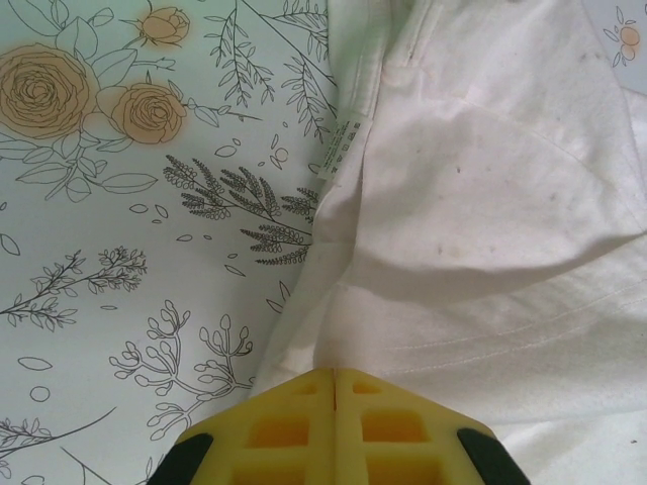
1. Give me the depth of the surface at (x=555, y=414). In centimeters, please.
15.3cm.
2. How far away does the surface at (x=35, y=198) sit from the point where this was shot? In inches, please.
5.9in.
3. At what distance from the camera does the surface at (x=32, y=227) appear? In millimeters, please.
149mm.
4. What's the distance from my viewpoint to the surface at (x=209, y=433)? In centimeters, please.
6.4cm.
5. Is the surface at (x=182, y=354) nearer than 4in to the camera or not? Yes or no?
No.
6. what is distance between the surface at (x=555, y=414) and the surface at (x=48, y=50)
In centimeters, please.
24.8cm.
